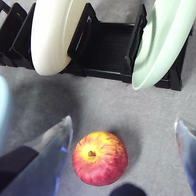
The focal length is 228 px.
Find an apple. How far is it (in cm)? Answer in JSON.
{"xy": [99, 158], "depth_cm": 29.4}
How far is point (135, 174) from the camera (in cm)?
33.2
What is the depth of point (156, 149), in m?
0.337
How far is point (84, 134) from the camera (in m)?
0.380
